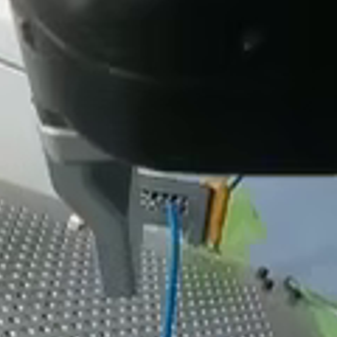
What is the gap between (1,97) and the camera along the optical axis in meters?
1.27

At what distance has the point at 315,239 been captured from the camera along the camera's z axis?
3.269 ft

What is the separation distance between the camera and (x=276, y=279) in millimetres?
847

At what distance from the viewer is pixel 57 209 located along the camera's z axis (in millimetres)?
794

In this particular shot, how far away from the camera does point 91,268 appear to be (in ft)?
2.23

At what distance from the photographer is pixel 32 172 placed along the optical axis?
128.9cm

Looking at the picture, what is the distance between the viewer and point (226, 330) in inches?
26.01

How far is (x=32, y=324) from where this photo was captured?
549 millimetres
